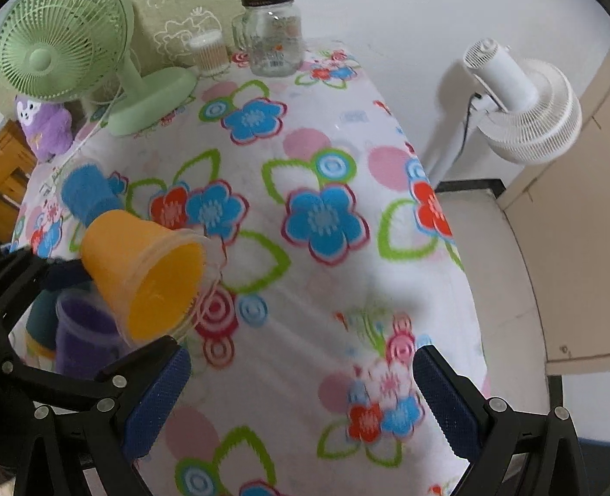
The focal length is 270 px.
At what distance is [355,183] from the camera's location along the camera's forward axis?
269 mm

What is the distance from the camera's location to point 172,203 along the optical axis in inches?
10.69

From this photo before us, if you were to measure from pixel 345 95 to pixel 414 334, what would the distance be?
12.46 inches

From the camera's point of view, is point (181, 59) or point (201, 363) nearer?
point (201, 363)

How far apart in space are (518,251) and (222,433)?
139.1cm

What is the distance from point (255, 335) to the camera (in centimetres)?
21.6

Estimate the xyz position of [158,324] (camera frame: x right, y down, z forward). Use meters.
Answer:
(-0.092, 0.046, 0.144)

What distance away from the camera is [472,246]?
1.019 m

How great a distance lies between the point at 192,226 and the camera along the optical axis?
0.848 feet

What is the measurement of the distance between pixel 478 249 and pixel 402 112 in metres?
0.732

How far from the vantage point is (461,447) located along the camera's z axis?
0.057m

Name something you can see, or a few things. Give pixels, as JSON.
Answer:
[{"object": "white fan", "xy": [520, 105]}, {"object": "purple plush toy", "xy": [44, 123]}, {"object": "glass jar", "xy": [271, 40]}, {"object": "green fan", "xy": [65, 53]}]

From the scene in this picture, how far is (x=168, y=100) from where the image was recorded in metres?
0.337

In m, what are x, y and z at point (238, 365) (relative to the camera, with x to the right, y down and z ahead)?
(-0.057, 0.099, 0.206)

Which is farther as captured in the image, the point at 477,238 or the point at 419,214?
the point at 477,238

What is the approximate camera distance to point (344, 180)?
0.889 feet

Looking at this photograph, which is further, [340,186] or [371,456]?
[340,186]

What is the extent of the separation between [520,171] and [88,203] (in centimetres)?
147.2
